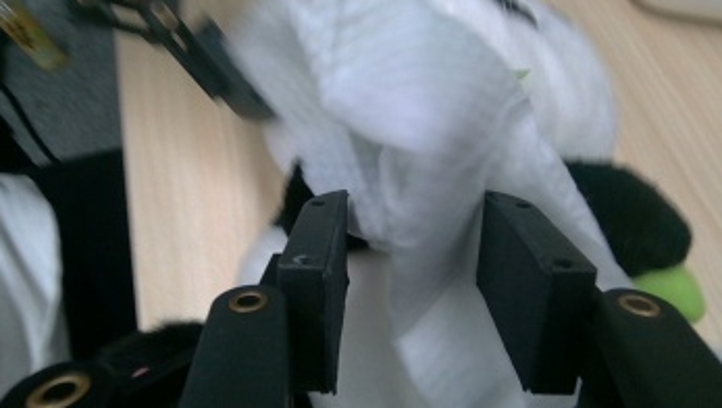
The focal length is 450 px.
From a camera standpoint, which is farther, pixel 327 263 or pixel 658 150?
pixel 658 150

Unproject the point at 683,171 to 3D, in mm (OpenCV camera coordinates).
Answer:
(175, -17, 240)

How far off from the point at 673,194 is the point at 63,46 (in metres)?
1.339

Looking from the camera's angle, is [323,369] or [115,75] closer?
[323,369]

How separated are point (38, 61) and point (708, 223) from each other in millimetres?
1311

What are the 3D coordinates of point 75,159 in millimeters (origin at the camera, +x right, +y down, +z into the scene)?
(-269, -42, 429)

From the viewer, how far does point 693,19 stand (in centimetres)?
28.2

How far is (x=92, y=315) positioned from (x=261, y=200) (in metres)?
0.190

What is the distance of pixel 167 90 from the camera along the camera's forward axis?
0.867 ft

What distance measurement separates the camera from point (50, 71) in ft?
3.618

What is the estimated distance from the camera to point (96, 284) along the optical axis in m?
0.339

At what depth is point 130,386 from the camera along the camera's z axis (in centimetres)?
6.1

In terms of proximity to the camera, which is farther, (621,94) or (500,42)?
(621,94)

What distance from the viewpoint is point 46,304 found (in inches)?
12.22

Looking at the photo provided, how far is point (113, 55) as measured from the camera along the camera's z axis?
112.0cm

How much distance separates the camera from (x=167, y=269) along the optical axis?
0.728 feet

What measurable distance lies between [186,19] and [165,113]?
7.2cm
